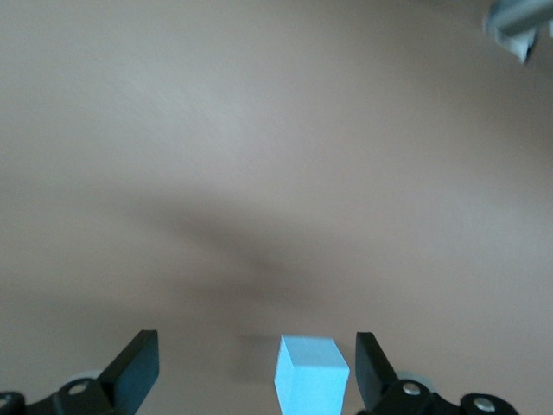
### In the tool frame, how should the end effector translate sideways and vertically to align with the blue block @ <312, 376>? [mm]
35 mm right, then 69 mm down

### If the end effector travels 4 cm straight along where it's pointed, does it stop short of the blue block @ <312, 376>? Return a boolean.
true

